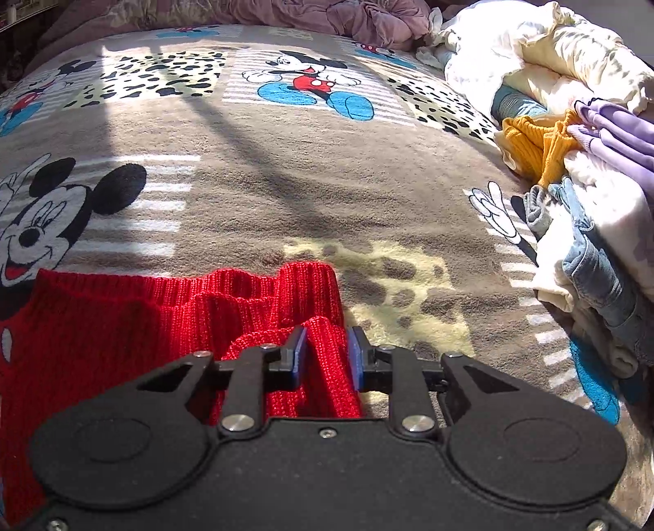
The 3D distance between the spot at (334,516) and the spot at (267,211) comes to 23 centimetres.
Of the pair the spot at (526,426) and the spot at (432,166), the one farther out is the spot at (432,166).
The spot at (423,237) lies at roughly 28 centimetres from the camera.
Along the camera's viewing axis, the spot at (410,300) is 23 centimetres out.
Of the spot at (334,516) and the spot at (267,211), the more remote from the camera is the spot at (267,211).
